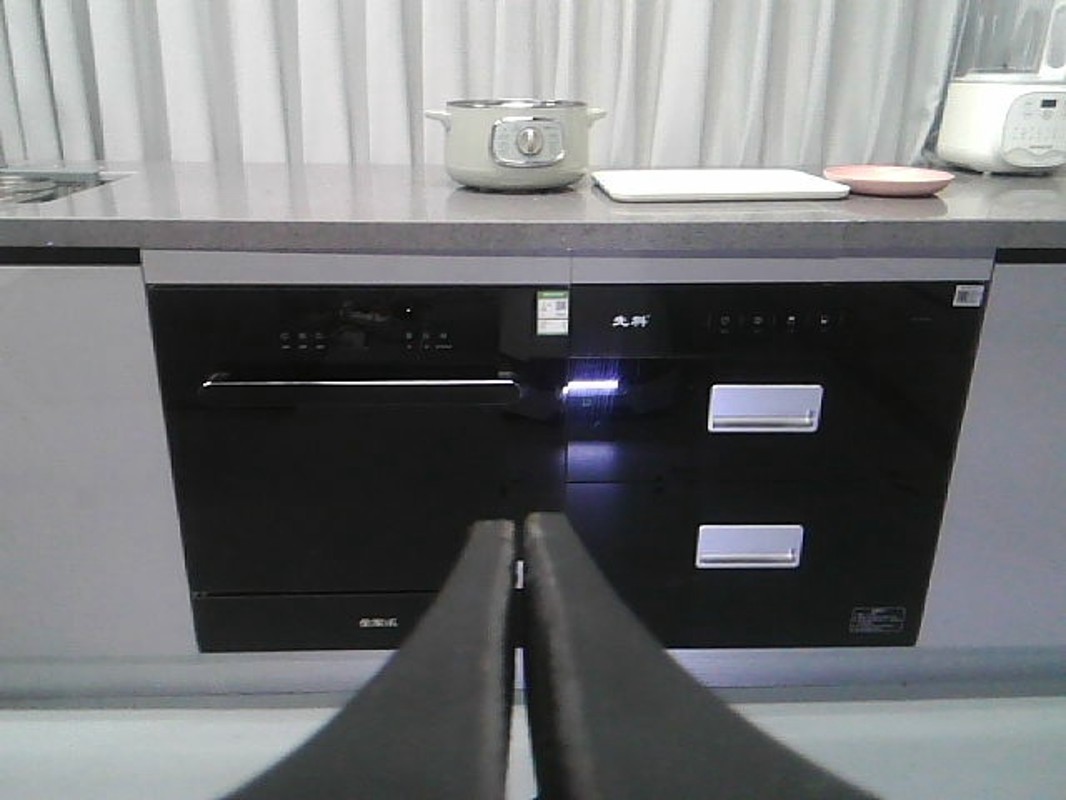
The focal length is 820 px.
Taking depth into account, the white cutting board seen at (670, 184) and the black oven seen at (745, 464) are 47.0 centimeters apart.
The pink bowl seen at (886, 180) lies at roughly 127.2 centimeters from the camera.
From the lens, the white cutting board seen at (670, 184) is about 136.0 centimeters away.
